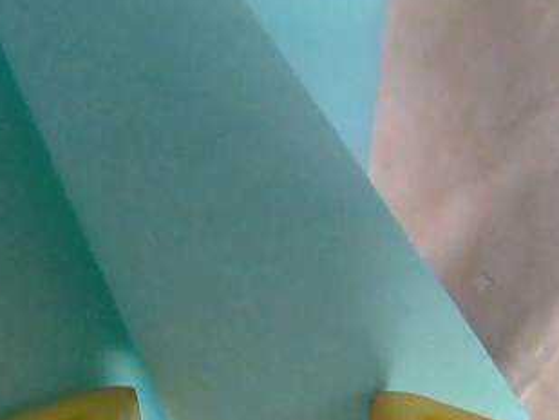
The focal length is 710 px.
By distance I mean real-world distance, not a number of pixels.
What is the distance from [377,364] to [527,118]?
0.373 feet

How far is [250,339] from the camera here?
8.7cm

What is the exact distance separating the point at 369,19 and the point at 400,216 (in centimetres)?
4.6

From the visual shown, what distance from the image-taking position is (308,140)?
8.3cm

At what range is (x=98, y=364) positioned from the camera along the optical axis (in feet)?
0.306

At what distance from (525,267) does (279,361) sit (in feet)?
0.499

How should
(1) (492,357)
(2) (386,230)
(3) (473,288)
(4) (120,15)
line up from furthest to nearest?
(1) (492,357)
(3) (473,288)
(2) (386,230)
(4) (120,15)

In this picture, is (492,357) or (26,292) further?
(492,357)

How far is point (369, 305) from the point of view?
0.304 ft

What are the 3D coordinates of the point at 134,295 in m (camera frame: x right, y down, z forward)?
(-0.017, 0.010, 0.083)

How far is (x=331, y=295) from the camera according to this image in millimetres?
89

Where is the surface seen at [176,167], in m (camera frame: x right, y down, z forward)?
(-0.011, -0.005, 0.076)

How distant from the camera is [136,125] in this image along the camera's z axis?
7.3cm

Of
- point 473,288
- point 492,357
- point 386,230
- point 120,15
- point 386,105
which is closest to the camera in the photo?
point 120,15

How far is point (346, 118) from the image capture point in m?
0.121

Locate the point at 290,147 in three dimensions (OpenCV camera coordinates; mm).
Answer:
(1, -7, 81)

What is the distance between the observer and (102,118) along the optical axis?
0.071m

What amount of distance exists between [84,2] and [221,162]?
2.2cm

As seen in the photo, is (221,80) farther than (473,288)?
No

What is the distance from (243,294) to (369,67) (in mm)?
54

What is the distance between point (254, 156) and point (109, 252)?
0.064 ft

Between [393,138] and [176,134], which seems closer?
[176,134]

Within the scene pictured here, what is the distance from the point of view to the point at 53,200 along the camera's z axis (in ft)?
0.264
